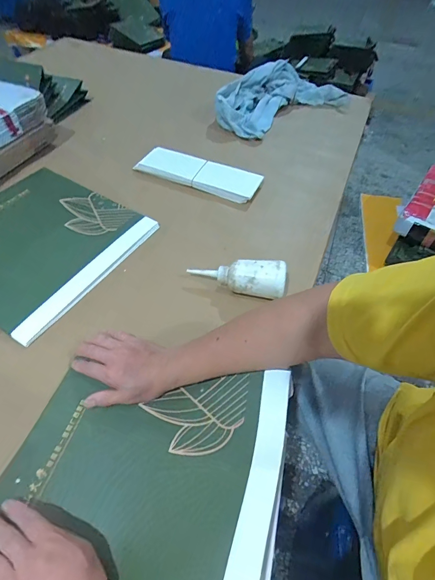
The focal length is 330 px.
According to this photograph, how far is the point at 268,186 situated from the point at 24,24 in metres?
2.374

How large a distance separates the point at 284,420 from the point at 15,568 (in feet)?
0.981

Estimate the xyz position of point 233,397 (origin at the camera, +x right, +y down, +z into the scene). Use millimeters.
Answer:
(20, 135, 423)

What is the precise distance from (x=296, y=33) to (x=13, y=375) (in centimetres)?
228.7

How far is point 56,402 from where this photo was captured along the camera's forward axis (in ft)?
1.497

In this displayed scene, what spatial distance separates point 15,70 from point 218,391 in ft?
3.032

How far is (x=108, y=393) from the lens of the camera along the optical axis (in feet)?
1.450

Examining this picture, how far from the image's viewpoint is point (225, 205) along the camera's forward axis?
72.2cm

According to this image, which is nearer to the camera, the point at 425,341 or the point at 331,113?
the point at 425,341

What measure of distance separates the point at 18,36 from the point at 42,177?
2111 millimetres

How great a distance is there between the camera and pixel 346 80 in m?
2.281

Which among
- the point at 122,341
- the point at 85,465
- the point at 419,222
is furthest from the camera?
the point at 419,222

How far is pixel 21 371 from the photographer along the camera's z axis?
19.08 inches

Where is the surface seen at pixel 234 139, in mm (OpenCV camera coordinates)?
(45, -392, 869)

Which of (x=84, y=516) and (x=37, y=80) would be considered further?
(x=37, y=80)

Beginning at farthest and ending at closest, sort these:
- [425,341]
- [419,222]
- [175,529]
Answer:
[419,222] > [175,529] > [425,341]

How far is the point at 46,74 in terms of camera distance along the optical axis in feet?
2.784

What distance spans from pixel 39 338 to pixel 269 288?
36.1cm

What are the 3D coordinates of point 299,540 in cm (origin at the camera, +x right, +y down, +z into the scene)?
(22.4, 68.3, 91.2)

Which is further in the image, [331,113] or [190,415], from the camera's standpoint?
[331,113]

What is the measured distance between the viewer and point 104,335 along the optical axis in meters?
0.486

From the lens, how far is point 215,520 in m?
0.350

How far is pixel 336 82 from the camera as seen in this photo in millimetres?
2297
